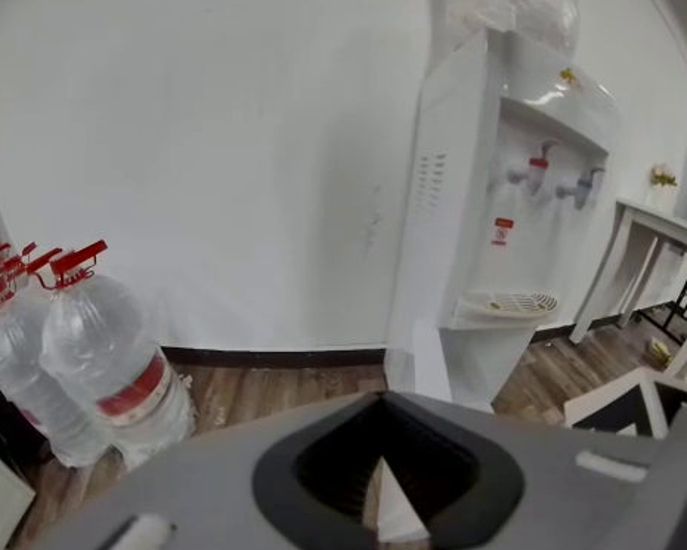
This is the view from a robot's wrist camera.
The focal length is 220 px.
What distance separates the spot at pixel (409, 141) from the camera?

around 44.7 centimetres

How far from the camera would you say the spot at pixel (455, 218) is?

around 27.2 centimetres

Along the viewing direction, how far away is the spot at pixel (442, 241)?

around 31.5 centimetres

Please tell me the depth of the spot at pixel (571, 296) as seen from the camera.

around 69.5 centimetres

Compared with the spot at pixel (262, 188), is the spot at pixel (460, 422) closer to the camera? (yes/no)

yes

